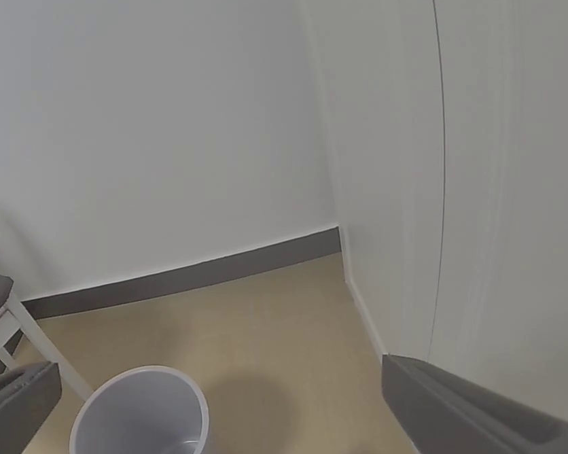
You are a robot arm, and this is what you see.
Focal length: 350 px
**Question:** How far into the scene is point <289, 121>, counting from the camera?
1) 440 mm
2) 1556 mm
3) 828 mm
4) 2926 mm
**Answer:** 3) 828 mm

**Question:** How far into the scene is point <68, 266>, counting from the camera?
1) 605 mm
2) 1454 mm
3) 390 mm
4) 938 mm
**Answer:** 4) 938 mm

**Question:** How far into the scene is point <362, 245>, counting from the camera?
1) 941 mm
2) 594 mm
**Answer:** 2) 594 mm

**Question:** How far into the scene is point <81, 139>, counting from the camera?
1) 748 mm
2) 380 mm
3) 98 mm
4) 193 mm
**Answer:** 1) 748 mm

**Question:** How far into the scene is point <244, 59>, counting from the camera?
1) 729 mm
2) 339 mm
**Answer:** 1) 729 mm

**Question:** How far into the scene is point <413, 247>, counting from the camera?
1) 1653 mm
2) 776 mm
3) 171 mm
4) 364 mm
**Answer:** 4) 364 mm

